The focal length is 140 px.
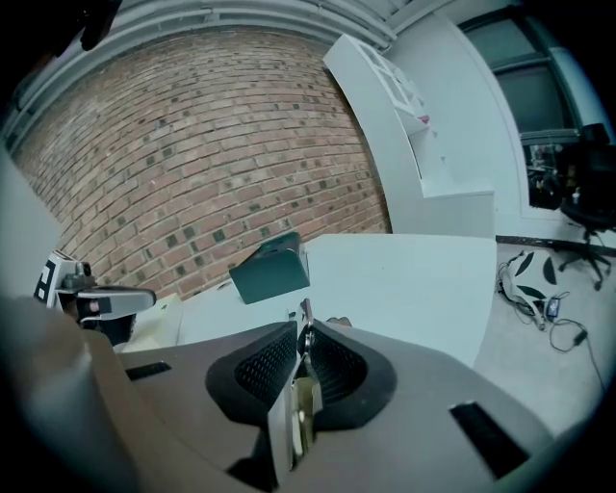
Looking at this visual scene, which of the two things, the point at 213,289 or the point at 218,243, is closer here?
the point at 213,289

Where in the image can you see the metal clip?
[305,312]

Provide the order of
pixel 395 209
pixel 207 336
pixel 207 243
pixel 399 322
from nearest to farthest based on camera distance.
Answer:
pixel 399 322 → pixel 207 336 → pixel 207 243 → pixel 395 209

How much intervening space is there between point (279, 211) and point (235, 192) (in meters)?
0.20

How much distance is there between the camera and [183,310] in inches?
14.64

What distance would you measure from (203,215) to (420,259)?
2.191 feet

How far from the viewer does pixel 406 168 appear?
25.61 inches

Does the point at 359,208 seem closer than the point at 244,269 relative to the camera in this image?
No

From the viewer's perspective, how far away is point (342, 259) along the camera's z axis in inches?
13.22

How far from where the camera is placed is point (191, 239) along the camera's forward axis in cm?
47.3

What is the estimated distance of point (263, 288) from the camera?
27.4 cm

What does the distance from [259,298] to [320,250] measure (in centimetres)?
24.9

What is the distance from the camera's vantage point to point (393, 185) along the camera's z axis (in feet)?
2.51

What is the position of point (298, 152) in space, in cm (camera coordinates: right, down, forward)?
(-2.7, -48.0, 63.8)

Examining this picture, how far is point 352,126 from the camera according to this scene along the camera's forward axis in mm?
783

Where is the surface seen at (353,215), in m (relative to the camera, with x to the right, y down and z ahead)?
(0.291, -0.204, 0.819)

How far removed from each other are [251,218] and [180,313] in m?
0.43

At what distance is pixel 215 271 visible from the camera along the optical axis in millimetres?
523
